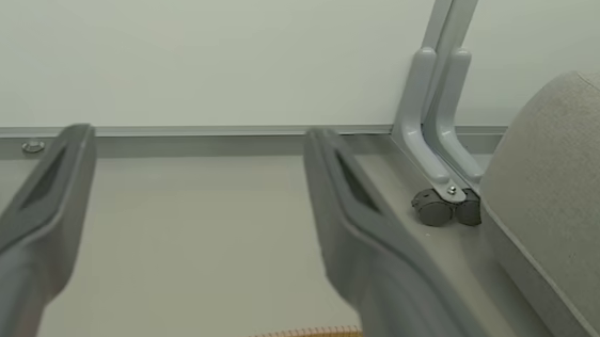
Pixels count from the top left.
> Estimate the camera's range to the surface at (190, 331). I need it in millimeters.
About 661 millimeters from the camera.
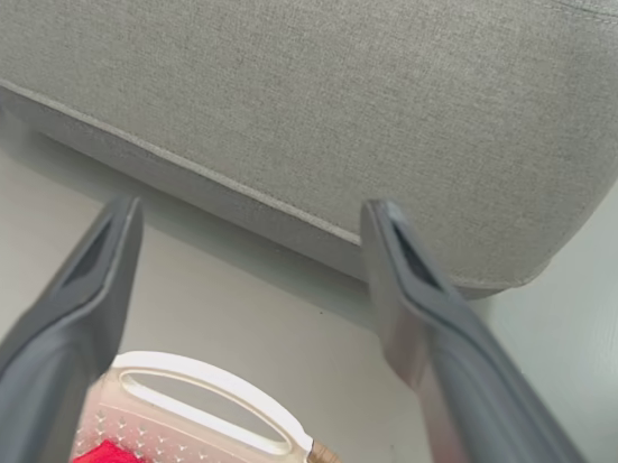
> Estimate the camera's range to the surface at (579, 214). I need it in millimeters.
About 413 millimeters from the camera.
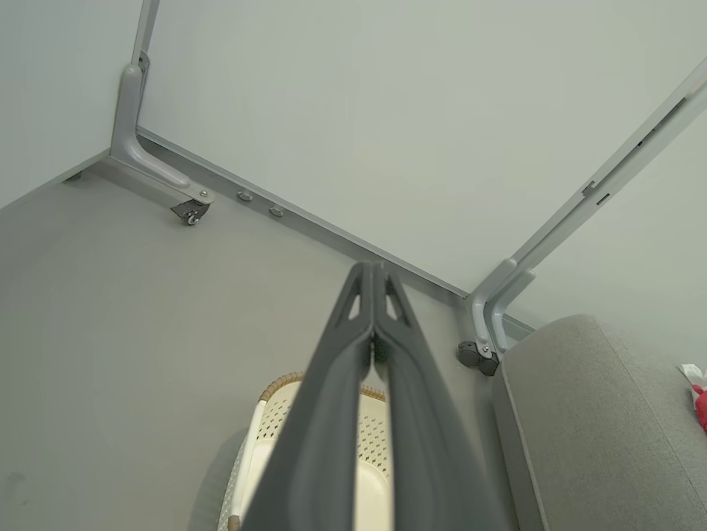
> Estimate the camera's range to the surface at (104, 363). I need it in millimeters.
About 509 millimeters from the camera.
